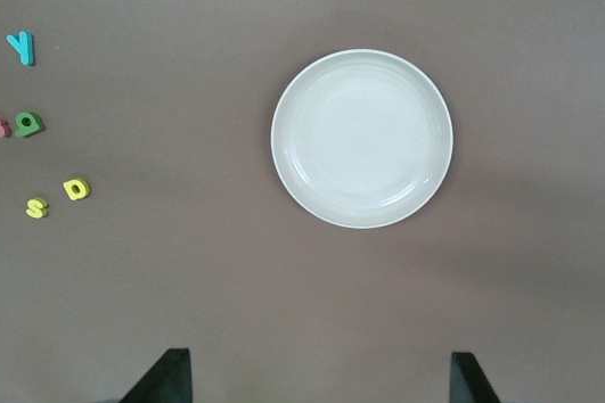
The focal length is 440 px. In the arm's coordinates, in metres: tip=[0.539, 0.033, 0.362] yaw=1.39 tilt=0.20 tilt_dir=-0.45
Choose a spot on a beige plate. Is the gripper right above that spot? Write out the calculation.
Beige plate: at (361, 140)
Spot straight below the gripper: (357, 157)
Offset right in the picture: about 0.004 m
Offset up in the picture: about 0.020 m
Picture right, in the arm's axes = (cos(yaw), sin(yaw)) = (cos(1.39), sin(1.39)) = (0.180, 0.984)
Picture up, in the arm's axes = (-sin(yaw), cos(yaw)) = (-0.984, 0.180)
Move = offset right * picture right + offset up * picture up = 0.004 * (0.180, 0.984) + 0.020 * (-0.984, 0.180) = (-0.019, 0.008) m
Target = tip + move = (0.539, 0.033) + (-0.019, 0.008) = (0.520, 0.041) m
Length of the move = sqrt((-0.019)^2 + 0.008^2) = 0.021 m
Lined up (within 0.02 m)? 0.021 >= 0.02, so no
